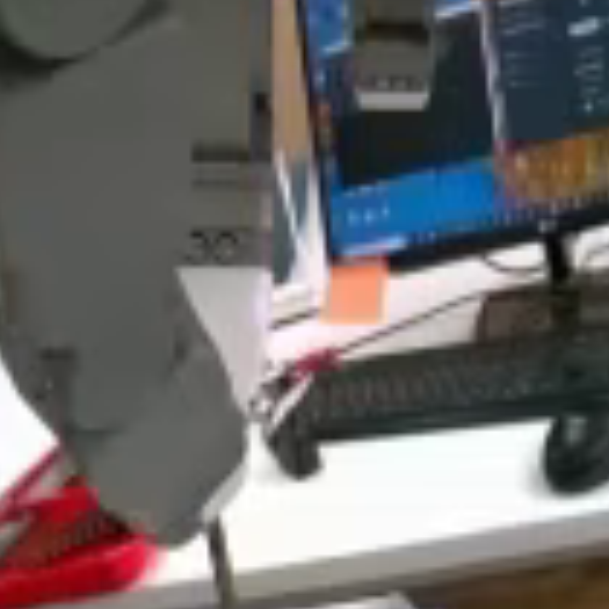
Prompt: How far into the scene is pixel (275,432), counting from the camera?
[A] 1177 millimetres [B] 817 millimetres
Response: B

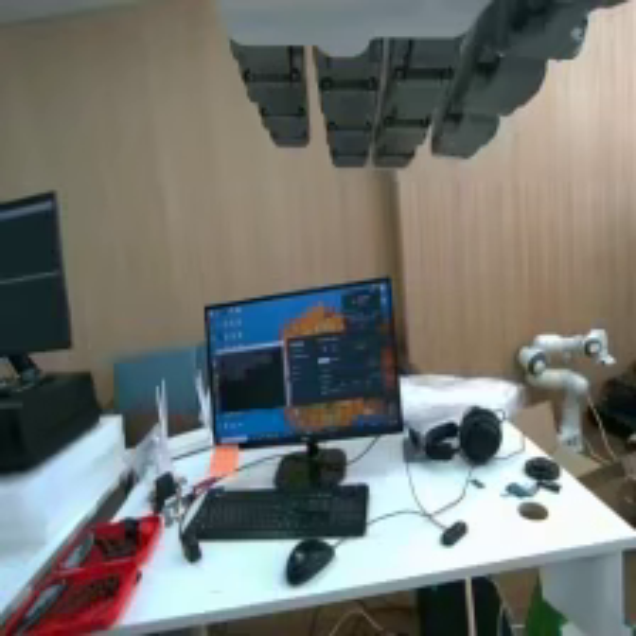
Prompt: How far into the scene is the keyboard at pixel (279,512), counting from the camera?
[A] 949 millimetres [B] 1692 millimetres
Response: A

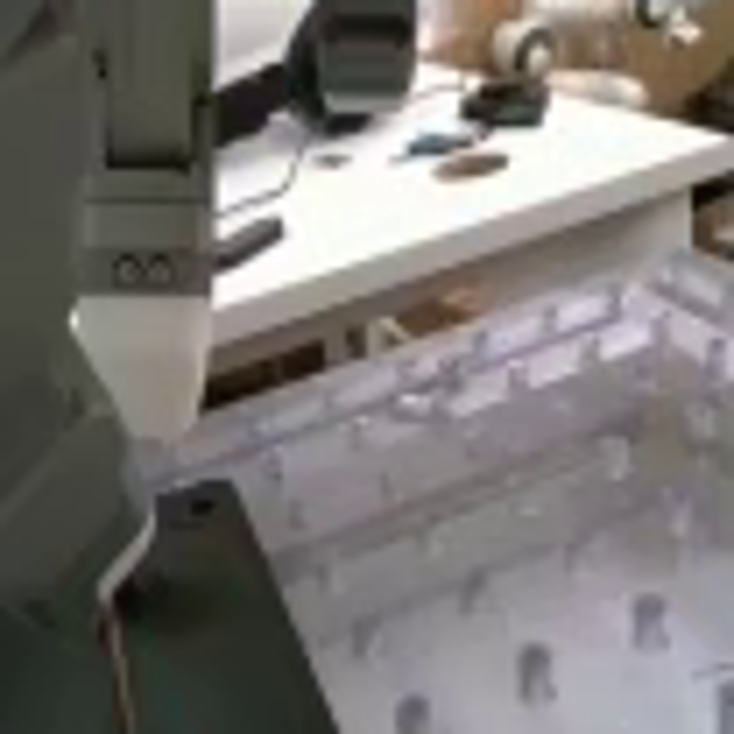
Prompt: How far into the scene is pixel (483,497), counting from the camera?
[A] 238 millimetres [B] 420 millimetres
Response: A

